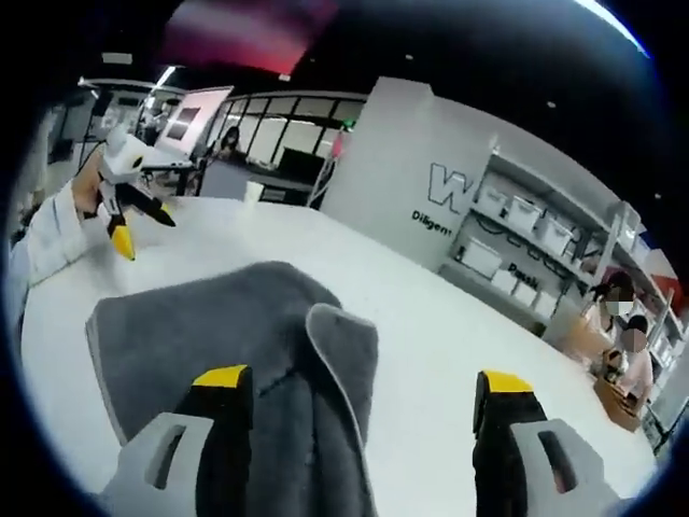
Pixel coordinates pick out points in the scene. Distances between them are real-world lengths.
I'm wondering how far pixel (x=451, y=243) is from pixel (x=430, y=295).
roughly 1.40 m
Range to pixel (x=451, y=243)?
roughly 1.90 m
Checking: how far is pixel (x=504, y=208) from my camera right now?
roughly 1.78 m
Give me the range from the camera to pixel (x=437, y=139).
roughly 2.31 m
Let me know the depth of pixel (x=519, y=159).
roughly 1.94 m
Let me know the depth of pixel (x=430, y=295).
roughly 0.67 m
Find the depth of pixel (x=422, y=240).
roughly 2.61 m
